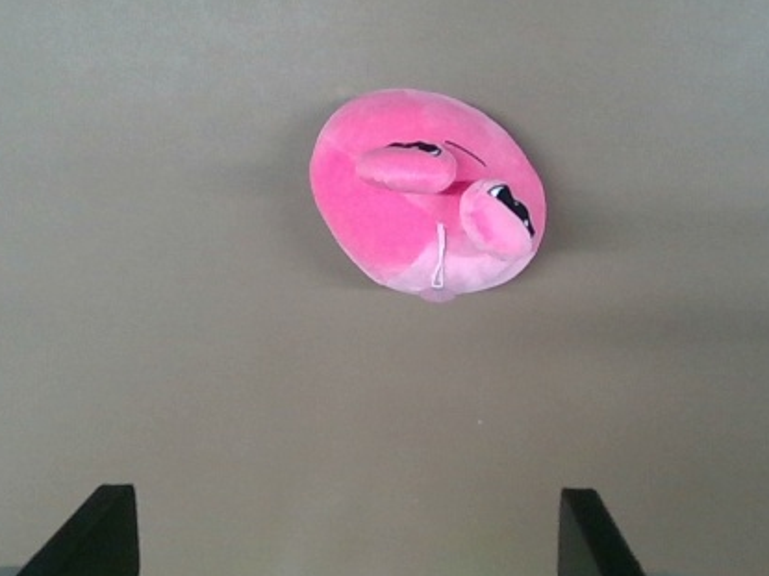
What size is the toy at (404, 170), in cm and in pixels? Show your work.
Real span ≈ 17.8 cm
Endpoints: (340, 107), (511, 277)
Span in the image = √((511 - 340)² + (277 - 107)²) = 241 px
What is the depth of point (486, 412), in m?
0.647
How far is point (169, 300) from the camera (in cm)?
64.7
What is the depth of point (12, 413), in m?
0.685
